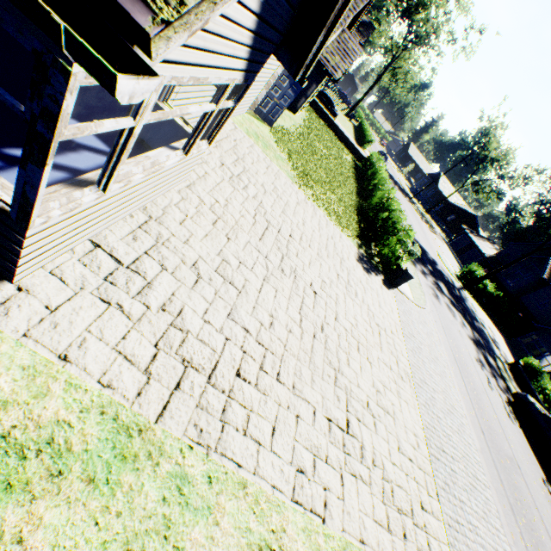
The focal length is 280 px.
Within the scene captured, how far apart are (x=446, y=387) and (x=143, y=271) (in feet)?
36.3

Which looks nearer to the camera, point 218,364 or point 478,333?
point 218,364

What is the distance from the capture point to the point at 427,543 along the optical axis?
17.2 feet

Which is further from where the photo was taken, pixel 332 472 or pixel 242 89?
pixel 242 89

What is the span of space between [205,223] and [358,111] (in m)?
83.3

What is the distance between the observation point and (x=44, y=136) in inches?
77.3

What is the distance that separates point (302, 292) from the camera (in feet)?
23.4

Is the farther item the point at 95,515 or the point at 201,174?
the point at 201,174

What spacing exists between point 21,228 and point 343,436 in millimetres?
5753

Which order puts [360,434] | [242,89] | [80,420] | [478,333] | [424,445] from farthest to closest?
1. [478,333]
2. [424,445]
3. [360,434]
4. [242,89]
5. [80,420]

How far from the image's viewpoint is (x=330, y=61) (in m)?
17.0

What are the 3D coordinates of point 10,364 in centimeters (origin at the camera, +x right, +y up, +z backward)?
(-261, -88, -271)

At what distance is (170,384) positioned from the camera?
11.9ft

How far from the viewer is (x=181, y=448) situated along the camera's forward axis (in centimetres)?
332

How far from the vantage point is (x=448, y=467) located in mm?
7238

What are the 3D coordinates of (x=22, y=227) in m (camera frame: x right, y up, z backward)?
(-2.31, 0.44, -2.52)

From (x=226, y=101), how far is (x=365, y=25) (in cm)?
3983

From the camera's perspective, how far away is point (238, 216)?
703 centimetres

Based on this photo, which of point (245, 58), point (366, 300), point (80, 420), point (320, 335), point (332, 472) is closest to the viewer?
point (80, 420)

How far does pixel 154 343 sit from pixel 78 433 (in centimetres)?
125

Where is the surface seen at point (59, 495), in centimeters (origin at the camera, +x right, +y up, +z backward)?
(-193, -197, -246)

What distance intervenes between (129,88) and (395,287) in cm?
1334

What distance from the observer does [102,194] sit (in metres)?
3.27
